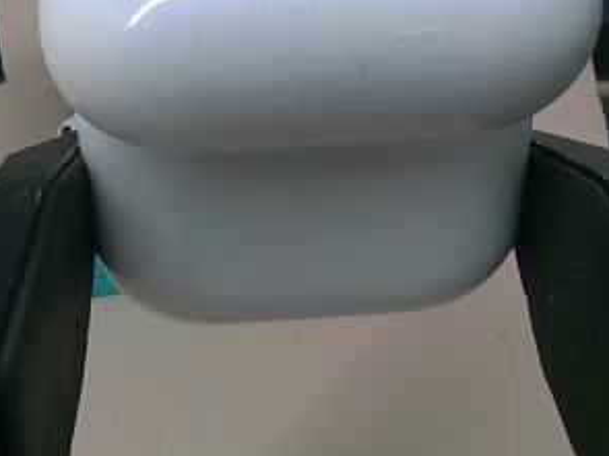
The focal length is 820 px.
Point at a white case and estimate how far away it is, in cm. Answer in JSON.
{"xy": [321, 102], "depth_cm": 7.1}
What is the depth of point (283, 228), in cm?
8.7
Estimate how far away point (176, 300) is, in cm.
9.2
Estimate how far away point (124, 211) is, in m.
0.088
